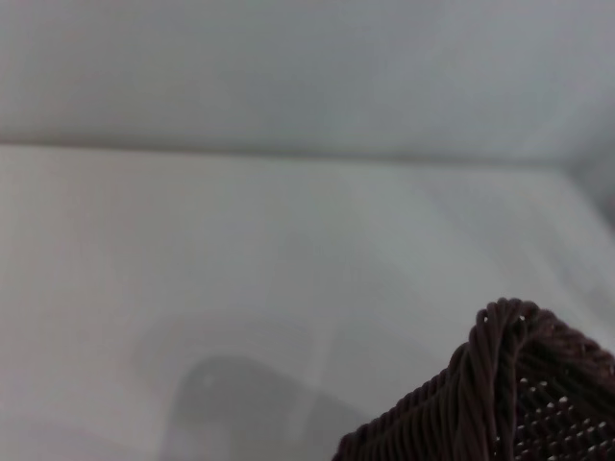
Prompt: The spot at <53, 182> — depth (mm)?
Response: 349 mm.

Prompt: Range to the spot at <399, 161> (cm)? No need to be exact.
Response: 53 cm.

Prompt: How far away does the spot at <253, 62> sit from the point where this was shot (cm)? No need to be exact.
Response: 36 cm.

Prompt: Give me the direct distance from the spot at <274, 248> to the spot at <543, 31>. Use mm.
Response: 265 mm.

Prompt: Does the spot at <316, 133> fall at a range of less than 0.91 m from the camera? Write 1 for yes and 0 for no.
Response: 1

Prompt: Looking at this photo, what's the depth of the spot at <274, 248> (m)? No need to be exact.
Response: 0.40 m.

